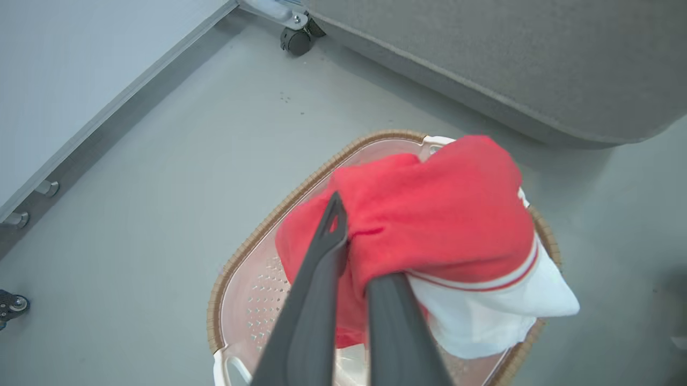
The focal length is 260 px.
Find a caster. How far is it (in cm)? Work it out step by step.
Pixel: (294, 39)
Edges: (280, 40), (310, 44)
Span in the image = sqrt((310 - 280)^2 + (44 - 40)^2) = 30 px
Real span: about 6.2 cm
Distance = focal length * real span / span in the image = 260 * 6.2 / 30 = 53.7 cm
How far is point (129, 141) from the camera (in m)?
0.551
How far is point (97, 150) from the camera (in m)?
0.551
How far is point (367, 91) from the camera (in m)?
0.502
